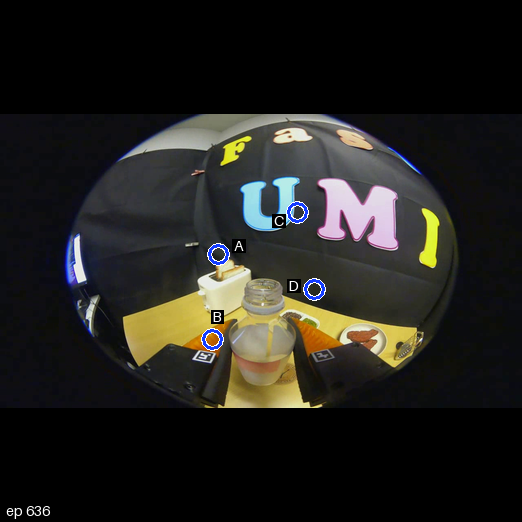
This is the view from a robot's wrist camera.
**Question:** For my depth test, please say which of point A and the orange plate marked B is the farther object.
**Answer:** point A

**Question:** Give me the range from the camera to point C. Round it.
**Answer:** 0.52 m

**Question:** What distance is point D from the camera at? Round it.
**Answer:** 0.57 m

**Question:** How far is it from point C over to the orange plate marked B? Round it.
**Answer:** 0.57 m

